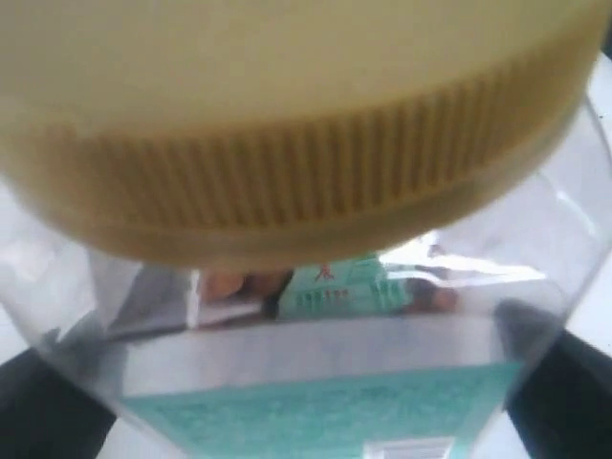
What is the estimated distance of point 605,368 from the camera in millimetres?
84

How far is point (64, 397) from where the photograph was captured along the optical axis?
3.59 inches

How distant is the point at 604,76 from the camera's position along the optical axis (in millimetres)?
260

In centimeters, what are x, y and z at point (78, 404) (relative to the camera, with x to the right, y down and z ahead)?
(-4.6, 4.0, 9.6)

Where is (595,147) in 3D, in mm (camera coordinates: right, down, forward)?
(146, -30, 238)

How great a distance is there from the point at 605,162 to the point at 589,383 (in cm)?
18.5

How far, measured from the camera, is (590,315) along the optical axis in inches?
7.21

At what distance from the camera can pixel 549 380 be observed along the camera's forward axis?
0.095m

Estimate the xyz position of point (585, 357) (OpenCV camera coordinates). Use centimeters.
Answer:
(5.2, 2.8, 8.8)

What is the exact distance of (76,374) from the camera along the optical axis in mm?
95

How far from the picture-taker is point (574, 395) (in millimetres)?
87

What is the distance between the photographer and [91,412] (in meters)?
0.101

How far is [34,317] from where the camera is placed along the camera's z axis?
8.53 inches
